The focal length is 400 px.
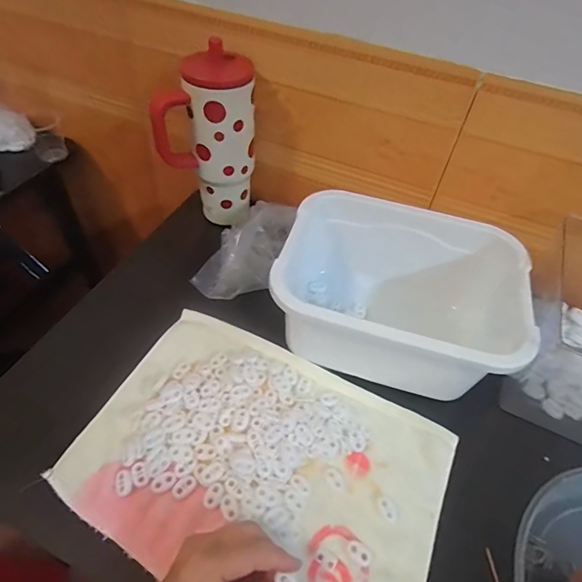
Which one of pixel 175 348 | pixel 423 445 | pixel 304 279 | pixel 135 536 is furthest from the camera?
pixel 304 279

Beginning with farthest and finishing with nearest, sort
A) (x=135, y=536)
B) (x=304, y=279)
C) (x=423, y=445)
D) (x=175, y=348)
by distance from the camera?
(x=304, y=279), (x=175, y=348), (x=423, y=445), (x=135, y=536)

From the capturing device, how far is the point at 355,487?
382 mm

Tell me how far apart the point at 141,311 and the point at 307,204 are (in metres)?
0.279

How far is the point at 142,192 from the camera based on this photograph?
80.7 cm

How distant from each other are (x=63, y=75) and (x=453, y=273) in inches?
31.74

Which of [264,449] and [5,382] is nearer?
[264,449]

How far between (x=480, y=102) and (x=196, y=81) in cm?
33.0

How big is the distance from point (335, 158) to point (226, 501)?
1.438 feet

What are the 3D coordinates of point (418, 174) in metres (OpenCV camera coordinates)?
(0.162, -0.148, 0.514)

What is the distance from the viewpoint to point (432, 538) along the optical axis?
1.183 ft

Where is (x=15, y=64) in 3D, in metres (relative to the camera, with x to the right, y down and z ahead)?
(-0.508, -0.418, 0.745)

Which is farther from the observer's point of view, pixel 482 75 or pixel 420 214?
pixel 420 214

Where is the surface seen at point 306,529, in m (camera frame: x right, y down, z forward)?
(0.014, 0.210, 0.356)

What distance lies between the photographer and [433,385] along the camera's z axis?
44.0cm

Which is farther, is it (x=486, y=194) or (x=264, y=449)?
(x=486, y=194)

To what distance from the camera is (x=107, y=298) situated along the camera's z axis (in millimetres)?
526

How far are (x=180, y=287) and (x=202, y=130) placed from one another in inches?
8.85

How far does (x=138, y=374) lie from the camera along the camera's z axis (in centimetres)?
44.2

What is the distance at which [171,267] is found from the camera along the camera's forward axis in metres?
0.584

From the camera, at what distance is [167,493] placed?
0.367m

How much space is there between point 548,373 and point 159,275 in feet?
1.668

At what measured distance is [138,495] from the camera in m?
0.366
